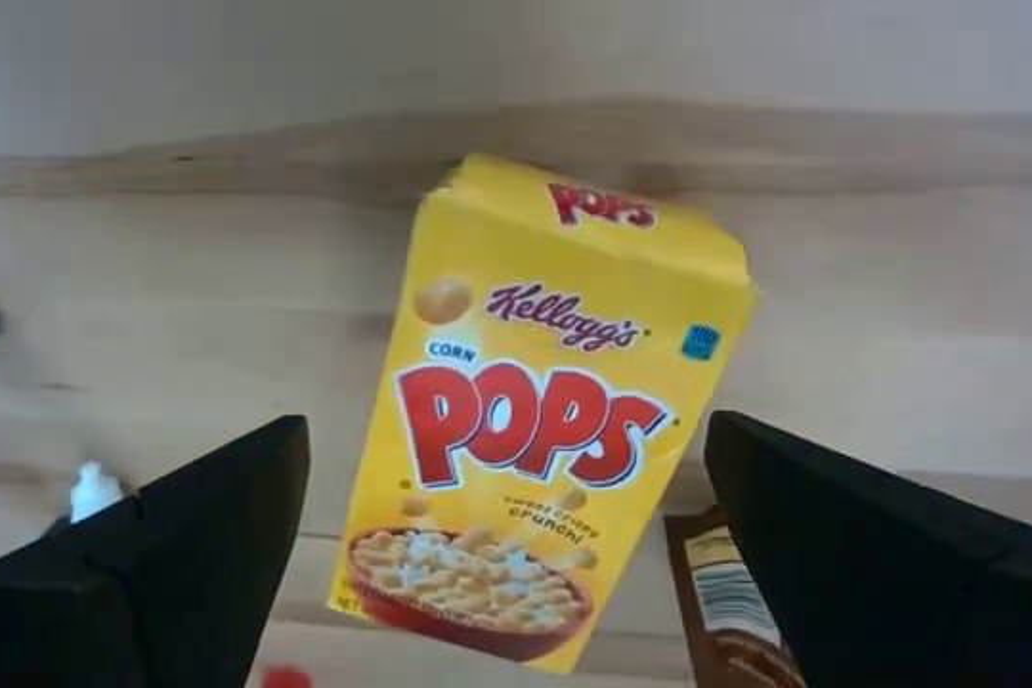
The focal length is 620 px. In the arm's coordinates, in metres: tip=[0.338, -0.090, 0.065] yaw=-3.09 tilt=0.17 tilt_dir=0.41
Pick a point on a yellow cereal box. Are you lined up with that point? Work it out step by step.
Yellow cereal box: at (580, 297)
Going straight down, the gripper lands at: (536, 363)
Error right in the picture ≈ 0.008 m
Error up in the picture ≈ 0.016 m
Picture right, in the arm's axes = (cos(yaw), sin(yaw)) = (cos(-3.09), sin(-3.09)) = (-0.999, -0.052)
Picture up, in the arm's axes = (-sin(yaw), cos(yaw)) = (0.052, -0.999)
Move = error right * picture right + error up * picture up = 0.008 * (-0.999, -0.052) + 0.016 * (0.052, -0.999) = (-0.007, -0.016) m
New position = tip + move = (0.338, -0.090) + (-0.007, -0.016) = (0.331, -0.106) m
Distance to move = sqrt((-0.007)^2 + (-0.016)^2) = 0.017 m
Lined up (within 0.02 m)? 0.017 < 0.02, so yes
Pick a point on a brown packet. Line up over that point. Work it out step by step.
Brown packet: at (738, 650)
Going straight down, the gripper lands at: (536, 363)
Error right in the picture ≈ 0.052 m
Error up in the picture ≈ -0.070 m
Picture right, in the arm's axes = (cos(yaw), sin(yaw)) = (cos(-3.09), sin(-3.09)) = (-0.999, -0.052)
Picture up, in the arm's axes = (-sin(yaw), cos(yaw)) = (0.052, -0.999)
Move = error right * picture right + error up * picture up = 0.052 * (-0.999, -0.052) + (-0.070) * (0.052, -0.999) = (-0.056, 0.067) m
New position = tip + move = (0.338, -0.090) + (-0.056, 0.067) = (0.282, -0.023) m
Distance to move = sqrt((-0.056)^2 + 0.067^2) = 0.087 m
Already lined up (within 0.02 m)? 0.087 >= 0.02, so no
